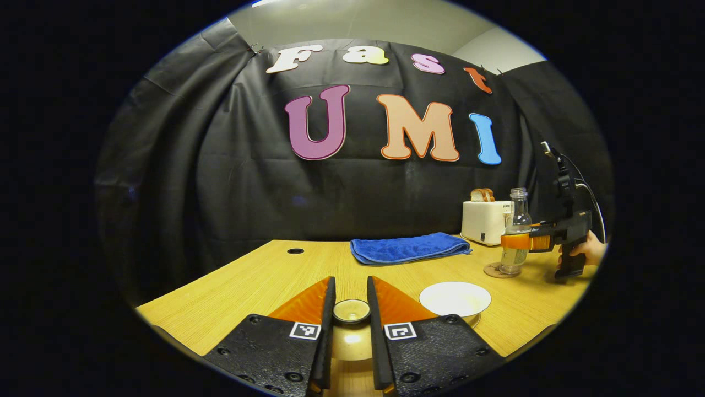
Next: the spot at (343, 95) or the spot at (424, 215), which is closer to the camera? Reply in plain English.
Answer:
It looks like the spot at (343, 95) is nearer.
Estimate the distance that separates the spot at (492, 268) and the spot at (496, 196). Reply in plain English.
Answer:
574 mm or so.
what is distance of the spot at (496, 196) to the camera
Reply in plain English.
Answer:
648 mm from the camera.
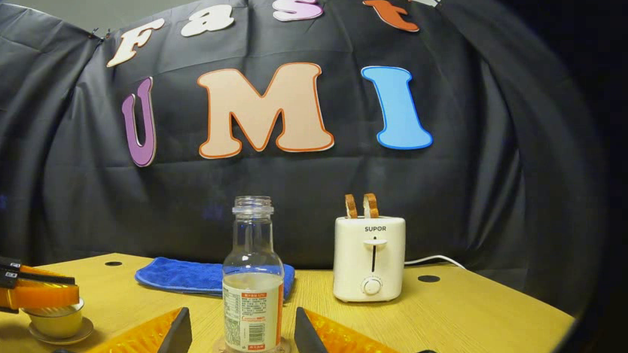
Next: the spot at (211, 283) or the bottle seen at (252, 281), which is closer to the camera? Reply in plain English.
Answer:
It looks like the bottle seen at (252, 281) is nearer.
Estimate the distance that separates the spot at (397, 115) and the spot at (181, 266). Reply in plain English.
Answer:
736 mm or so.
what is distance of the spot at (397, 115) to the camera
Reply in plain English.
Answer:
640 mm from the camera.
